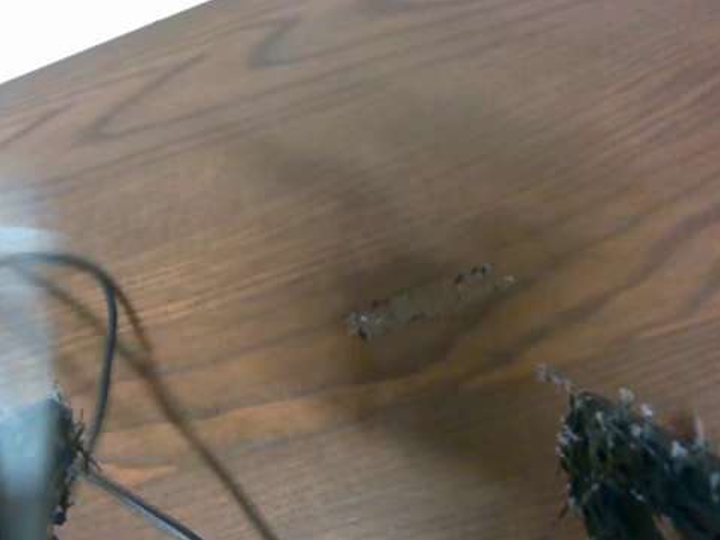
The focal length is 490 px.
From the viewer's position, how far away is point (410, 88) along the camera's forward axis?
0.31m

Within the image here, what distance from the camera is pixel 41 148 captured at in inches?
13.44

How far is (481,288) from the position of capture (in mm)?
244

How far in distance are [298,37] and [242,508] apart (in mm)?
305

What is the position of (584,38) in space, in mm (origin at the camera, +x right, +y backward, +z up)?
(133, -305, 138)

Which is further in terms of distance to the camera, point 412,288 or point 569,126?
point 569,126

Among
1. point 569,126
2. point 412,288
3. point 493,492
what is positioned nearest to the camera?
point 493,492

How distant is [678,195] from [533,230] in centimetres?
6.9

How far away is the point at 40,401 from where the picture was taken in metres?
0.25

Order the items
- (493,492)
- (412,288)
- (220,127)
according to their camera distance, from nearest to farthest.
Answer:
(493,492)
(412,288)
(220,127)

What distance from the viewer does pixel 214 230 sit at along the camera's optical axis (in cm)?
28.3

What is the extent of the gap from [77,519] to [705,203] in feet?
1.09

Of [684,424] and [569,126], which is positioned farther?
[569,126]

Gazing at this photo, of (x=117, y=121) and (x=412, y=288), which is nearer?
(x=412, y=288)

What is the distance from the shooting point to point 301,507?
21.1cm

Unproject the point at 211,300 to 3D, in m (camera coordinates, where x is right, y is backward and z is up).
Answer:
(-0.082, -0.263, -0.017)

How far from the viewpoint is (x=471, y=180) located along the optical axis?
10.71 inches

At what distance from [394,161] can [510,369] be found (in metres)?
0.13

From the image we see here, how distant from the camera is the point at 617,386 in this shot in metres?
0.22

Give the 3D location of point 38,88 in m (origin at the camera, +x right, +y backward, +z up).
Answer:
(-0.265, -0.375, 0.150)

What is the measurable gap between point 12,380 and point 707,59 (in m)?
0.42

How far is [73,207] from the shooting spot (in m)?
0.31

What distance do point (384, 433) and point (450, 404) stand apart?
0.03 metres
